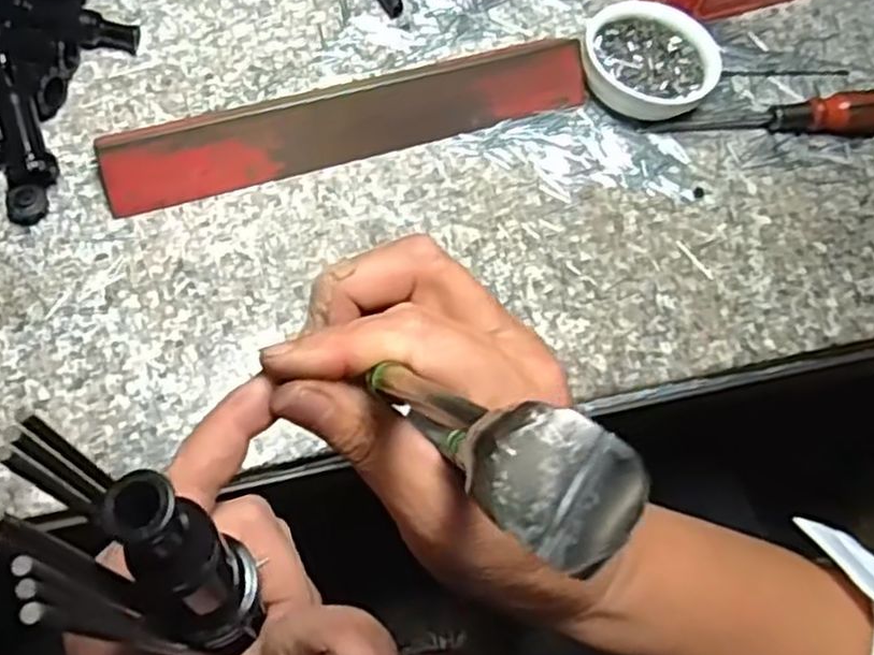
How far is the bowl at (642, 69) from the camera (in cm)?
44.3
